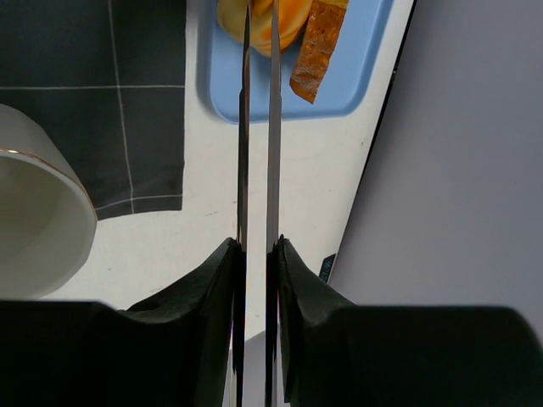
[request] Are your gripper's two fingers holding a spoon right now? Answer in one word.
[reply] No
[request] Tell me how far into the scene the brown slice located at (x=318, y=51) sits, measured from the camera.
[reply] It's about 25.9cm away.
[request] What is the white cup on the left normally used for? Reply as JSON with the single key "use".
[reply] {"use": "holding drinks"}
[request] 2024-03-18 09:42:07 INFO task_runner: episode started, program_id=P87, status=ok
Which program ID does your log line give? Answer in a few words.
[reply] P87
[request] How far does the camera sit from point (x=251, y=132)?
[reply] Depth: 34.2cm.
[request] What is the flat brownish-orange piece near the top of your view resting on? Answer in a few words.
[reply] On a blue tray
[request] Point (x=233, y=144) — depth?
[reply] 33.4cm from the camera.
